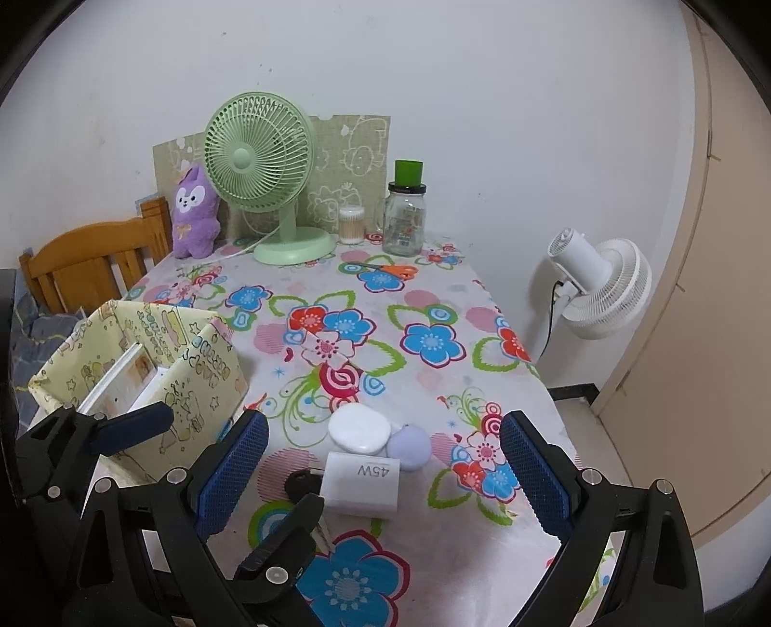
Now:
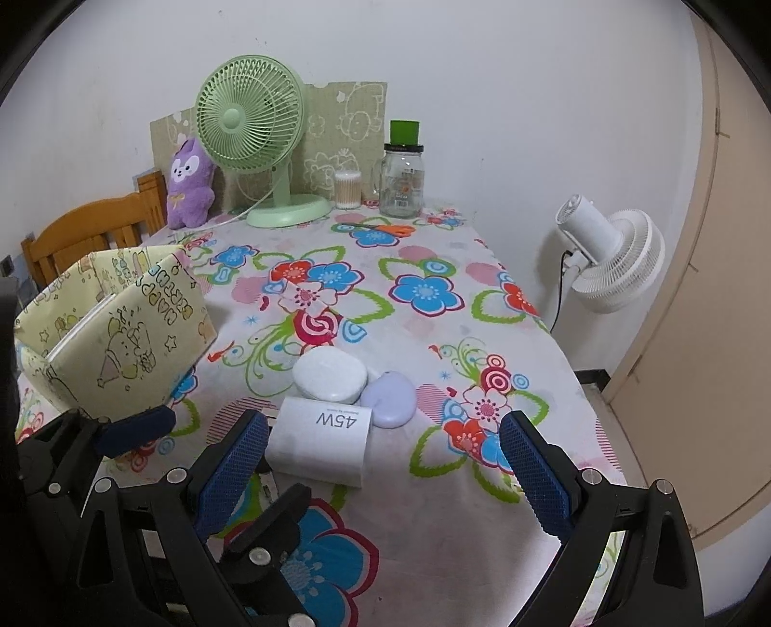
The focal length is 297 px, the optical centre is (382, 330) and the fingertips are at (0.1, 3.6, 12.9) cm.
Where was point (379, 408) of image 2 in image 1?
[403, 457]
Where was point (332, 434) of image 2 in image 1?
[371, 481]
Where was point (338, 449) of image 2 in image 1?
[377, 493]
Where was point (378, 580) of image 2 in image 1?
[411, 587]
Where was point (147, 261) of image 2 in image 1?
[178, 321]
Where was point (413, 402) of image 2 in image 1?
[428, 449]
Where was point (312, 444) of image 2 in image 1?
[356, 490]
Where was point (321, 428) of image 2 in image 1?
[362, 478]
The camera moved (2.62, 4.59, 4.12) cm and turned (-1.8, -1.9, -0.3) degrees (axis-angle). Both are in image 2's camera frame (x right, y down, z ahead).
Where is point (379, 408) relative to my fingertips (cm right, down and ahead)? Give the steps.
Same point in image 1: (403, 457)
Lens distortion: too large to triangulate
Depth by eye ≈ 19.4 cm
Right of the camera = (x − centre x) × depth ÷ focal length = (379 − 382) × 19.4 ÷ 297 = -0.2 cm
Down from the camera = (y − centre y) × depth ÷ focal length = (408 − 330) × 19.4 ÷ 297 = 5.1 cm
Offset = (right, down, depth) − fingertips = (-0.2, 5.1, 19.4) − (0.1, 3.6, 12.9) = (-0.3, 1.5, 6.5) cm
If I closed now, would that point be between the fingertips? no
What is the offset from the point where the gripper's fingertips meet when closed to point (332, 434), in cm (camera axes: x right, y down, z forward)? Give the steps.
Same point in image 1: (371, 481)
Lens distortion: small
With the camera's turn undone = (371, 481) rotated by (1.8, 1.9, 0.3) degrees = (380, 469)
Disparity in x = 380 − 332 = 48 px
Pixels from centre = 380 − 382 = -2 px
Depth = (focal length × move right − pixels from centre × move ahead) ÷ disparity = (297 × 2.62 − (-2) × 4.12) ÷ 48 = (778.14 − (-8.24)) ÷ 48 = 786.38 ÷ 48 = 16.4 cm
Right of the camera ≈ -2.9 cm
Down from the camera ≈ 6.0 cm
Offset = (right, down, depth) − fingertips = (-2.9, 6.0, 16.4) − (0.1, 3.6, 12.9) = (-3.0, 2.4, 3.5) cm
If I closed now, would that point be between the fingertips? no
